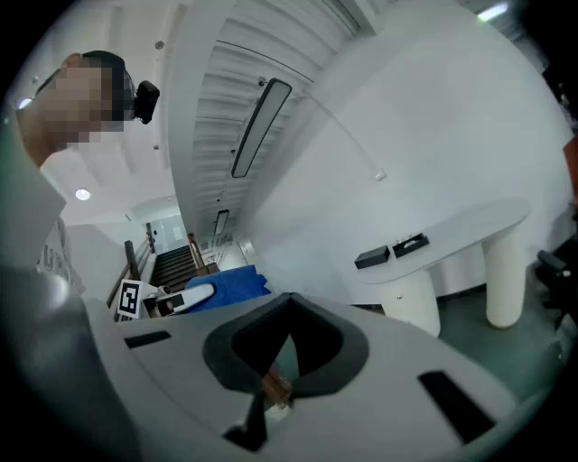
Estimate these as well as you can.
The 3D distance between the spot at [232, 209] and the cloth located at [227, 287] comes to 3.17 m.
The spot at [356, 199] lies at roughly 1.20 m from the camera.
The range offset of the spot at [181, 208] beyond the spot at [409, 290] is 1.17 m.
The estimated distance from the spot at [409, 290] to the spot at [181, 208] is 2.63 m.
Looking through the camera, the spot at [298, 191] is about 1.71 m away.
